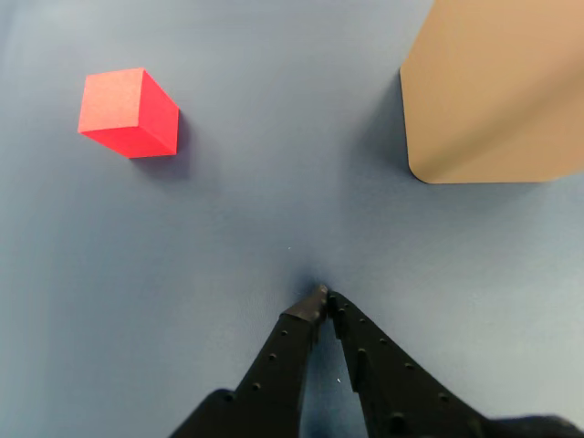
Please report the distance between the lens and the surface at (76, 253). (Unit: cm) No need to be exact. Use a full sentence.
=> Looking through the camera, the surface at (76, 253) is about 16 centimetres away.
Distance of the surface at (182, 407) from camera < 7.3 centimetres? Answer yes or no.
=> no
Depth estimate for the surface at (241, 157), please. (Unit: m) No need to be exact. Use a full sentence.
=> The z-distance from the camera to the surface at (241, 157) is 0.16 metres.
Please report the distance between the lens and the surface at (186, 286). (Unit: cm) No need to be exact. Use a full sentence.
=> The depth of the surface at (186, 286) is 15 centimetres.
